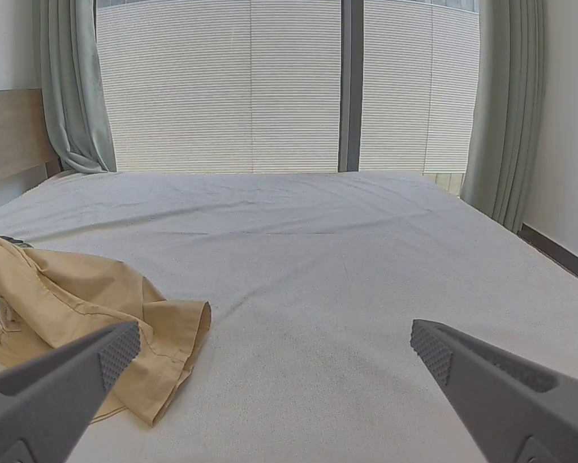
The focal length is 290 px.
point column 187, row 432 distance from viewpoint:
0.330 metres
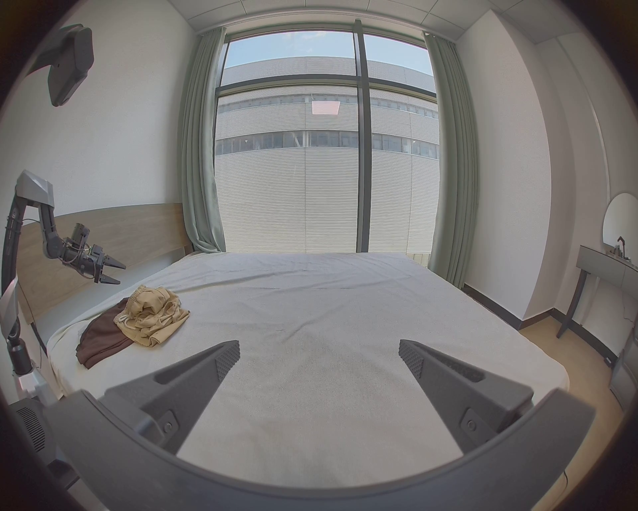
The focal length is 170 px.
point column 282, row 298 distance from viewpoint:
0.724 metres
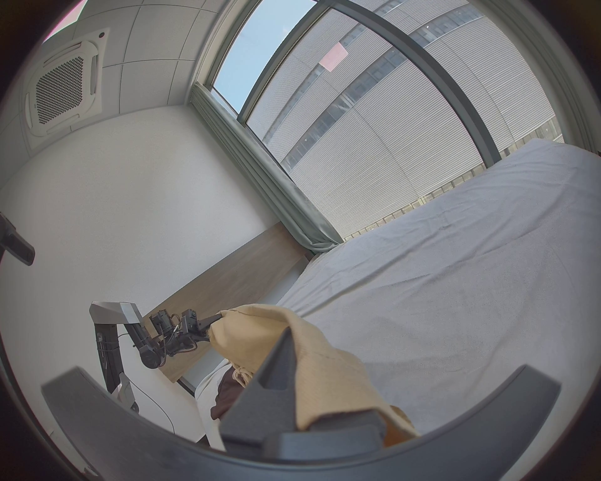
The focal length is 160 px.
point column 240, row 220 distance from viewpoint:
1.348 metres
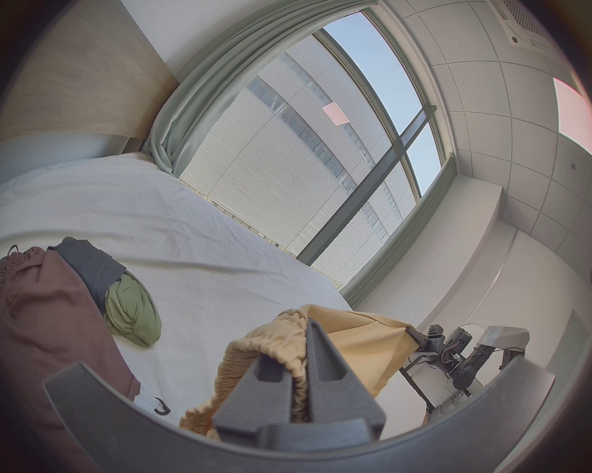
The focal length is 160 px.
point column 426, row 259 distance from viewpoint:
1.692 metres
